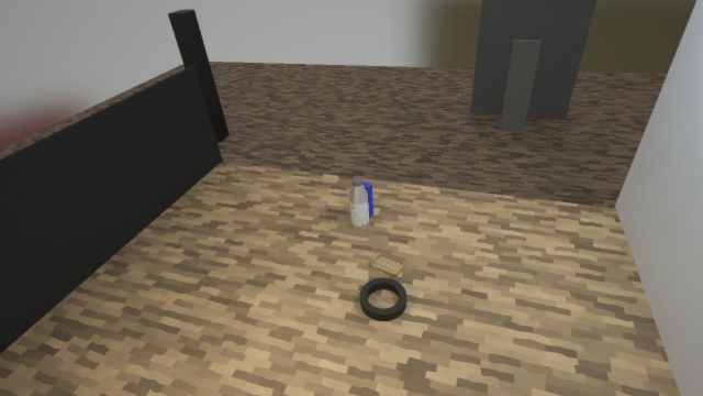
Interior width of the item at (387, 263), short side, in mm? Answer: 45 mm.
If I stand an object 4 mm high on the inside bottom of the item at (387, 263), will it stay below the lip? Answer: Yes.
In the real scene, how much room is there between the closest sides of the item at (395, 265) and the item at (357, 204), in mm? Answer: 122 mm.
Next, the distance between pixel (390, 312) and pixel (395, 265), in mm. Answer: 169 mm.
